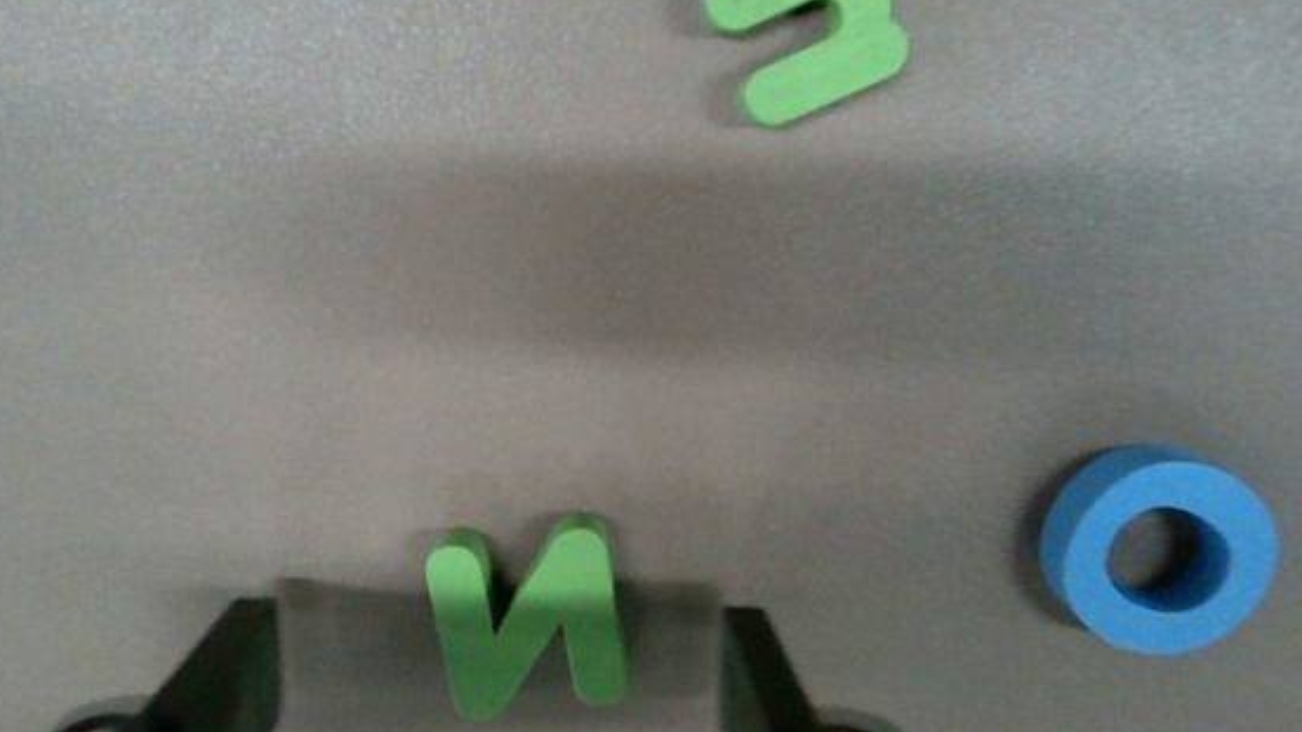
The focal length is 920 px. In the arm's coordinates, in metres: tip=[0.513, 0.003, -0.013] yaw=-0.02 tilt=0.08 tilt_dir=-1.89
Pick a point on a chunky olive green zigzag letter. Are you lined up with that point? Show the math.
Chunky olive green zigzag letter: at (566, 591)
Going straight down, the gripper lands at: (498, 663)
Offset right in the image: about 0.013 m
Offset up in the image: about 0.020 m
Image right, in the arm's axes = (cos(yaw), sin(yaw)) = (cos(-0.02), sin(-0.02)) = (1.000, -0.020)
Image up, in the arm's axes = (-sin(yaw), cos(yaw)) = (0.020, 1.000)
Move = offset right * image right + offset up * image up = 0.013 * (1.000, -0.020) + 0.020 * (0.020, 1.000) = (0.013, 0.020) m
New position = tip + move = (0.513, 0.003) + (0.013, 0.020) = (0.526, 0.023) m
Distance to move = sqrt(0.013^2 + 0.020^2) = 0.024 m
Lined up (within 0.02 m)? 0.024 >= 0.02, so no
